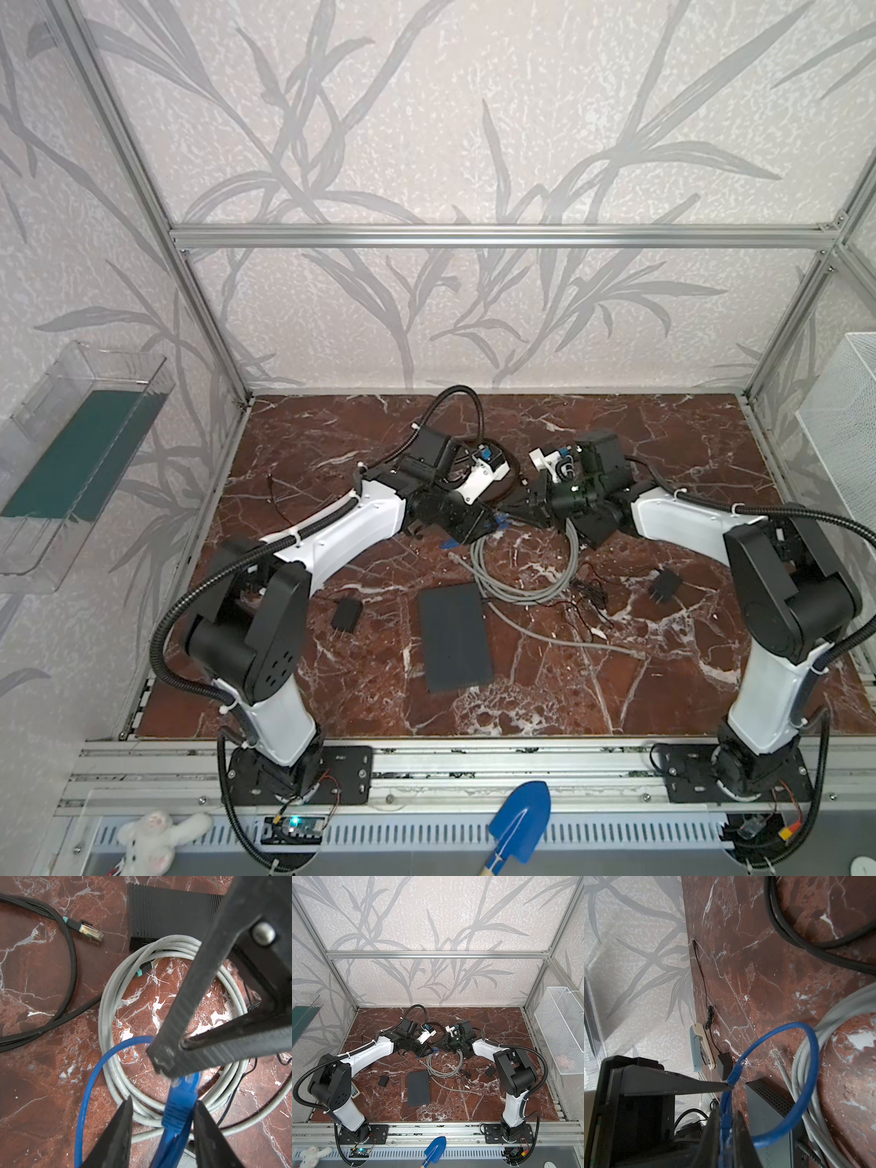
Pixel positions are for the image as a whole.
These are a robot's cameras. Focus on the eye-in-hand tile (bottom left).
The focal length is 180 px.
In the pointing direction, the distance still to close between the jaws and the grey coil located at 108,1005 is 10.2 cm.
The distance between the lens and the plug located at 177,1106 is 8.8 cm.
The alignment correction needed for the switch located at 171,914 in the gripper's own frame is 1.3 cm to the right and 8.7 cm up.
